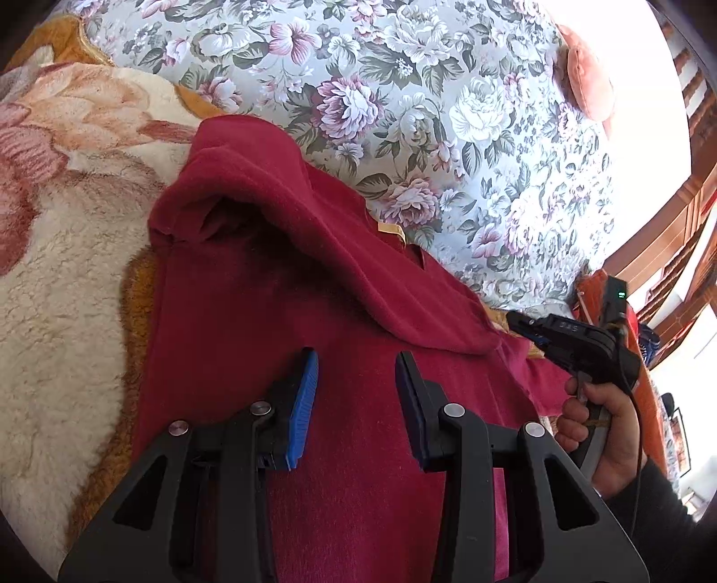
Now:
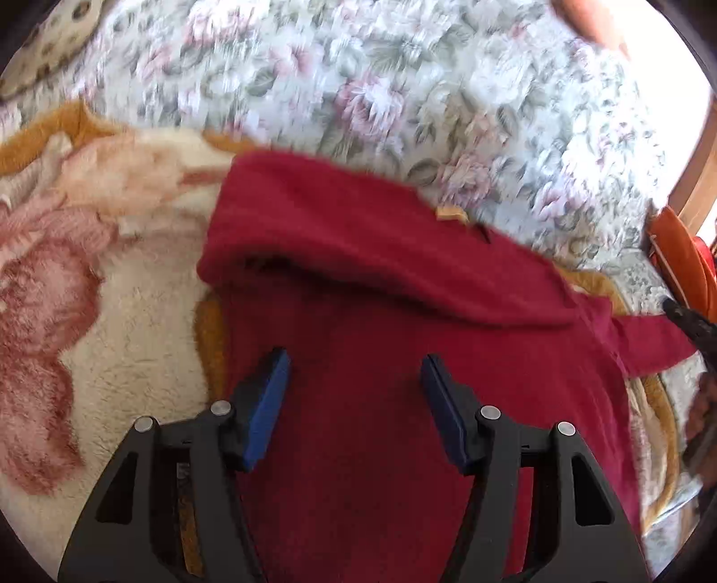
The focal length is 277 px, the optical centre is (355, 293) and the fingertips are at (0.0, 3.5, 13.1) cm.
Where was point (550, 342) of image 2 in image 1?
[467, 369]
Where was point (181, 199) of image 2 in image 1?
[136, 149]
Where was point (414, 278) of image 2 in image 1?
[363, 277]
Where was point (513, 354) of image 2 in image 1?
[429, 374]
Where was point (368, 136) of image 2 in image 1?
[332, 137]
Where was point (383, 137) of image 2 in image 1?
[346, 142]
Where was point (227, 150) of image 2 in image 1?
[194, 112]
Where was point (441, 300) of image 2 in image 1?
[379, 307]
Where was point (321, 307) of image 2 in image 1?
[263, 292]
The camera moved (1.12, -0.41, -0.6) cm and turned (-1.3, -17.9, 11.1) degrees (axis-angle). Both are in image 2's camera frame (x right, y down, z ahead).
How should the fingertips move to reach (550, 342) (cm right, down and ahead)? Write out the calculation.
In image 1: (467, 369)
Lens distortion: too large to triangulate
Estimated depth ≈ 18.4 cm
Right of the camera ≈ 16.1 cm
Down from the camera ≈ 4.0 cm
From the fingertips = (right, down, depth) - fingertips = (16.1, 4.0, 18.4) - (0.0, 3.5, 13.1) = (16.1, 0.5, 5.3) cm
Would closing now pinch that exact spot? no
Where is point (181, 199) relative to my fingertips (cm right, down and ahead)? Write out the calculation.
In image 1: (136, 149)
Lens distortion: too large to triangulate
Estimated depth ≈ 16.1 cm
Right of the camera ≈ -12.4 cm
Down from the camera ≈ -6.7 cm
From the fingertips = (right, down, depth) - fingertips = (-12.4, -6.7, 16.1) - (0.0, 3.5, 13.1) = (-12.4, -10.2, 3.0) cm
Would closing now pinch that exact spot? no
